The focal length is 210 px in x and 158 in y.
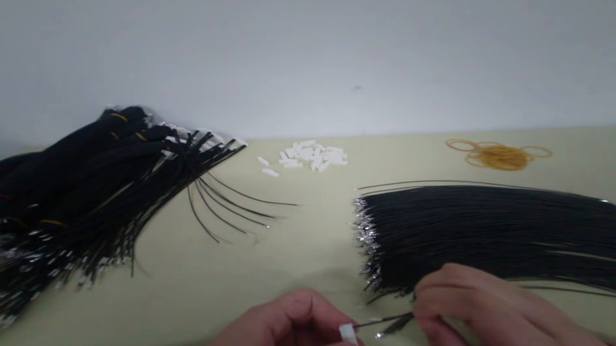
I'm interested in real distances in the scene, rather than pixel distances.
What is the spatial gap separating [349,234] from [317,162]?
0.180 m

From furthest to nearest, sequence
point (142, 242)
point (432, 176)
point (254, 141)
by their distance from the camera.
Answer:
point (254, 141)
point (432, 176)
point (142, 242)

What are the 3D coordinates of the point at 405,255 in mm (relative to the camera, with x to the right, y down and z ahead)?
(96, 108, 189)

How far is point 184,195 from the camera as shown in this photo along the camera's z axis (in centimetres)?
30.2

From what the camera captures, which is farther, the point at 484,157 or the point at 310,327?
the point at 484,157

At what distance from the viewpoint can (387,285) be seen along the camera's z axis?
0.545 ft

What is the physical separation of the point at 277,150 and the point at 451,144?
0.328 metres

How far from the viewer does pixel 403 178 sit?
1.035 ft

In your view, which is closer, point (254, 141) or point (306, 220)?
point (306, 220)

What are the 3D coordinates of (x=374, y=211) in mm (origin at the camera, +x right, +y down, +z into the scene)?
(83, 63, 250)

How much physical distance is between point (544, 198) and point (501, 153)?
122 millimetres

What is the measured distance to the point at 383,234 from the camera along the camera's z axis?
0.214 m

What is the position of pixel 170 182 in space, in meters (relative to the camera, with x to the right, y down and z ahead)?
(-0.211, 0.021, 0.326)

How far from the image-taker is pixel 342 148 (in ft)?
1.312

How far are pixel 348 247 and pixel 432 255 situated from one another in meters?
0.082

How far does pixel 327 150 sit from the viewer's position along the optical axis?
0.394m

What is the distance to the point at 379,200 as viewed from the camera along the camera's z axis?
26.8 centimetres

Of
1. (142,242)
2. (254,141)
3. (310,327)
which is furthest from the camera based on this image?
(254,141)

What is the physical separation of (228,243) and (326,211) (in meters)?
0.126

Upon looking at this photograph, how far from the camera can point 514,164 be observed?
1.076 feet

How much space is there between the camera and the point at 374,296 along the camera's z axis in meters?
0.159

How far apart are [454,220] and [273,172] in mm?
262
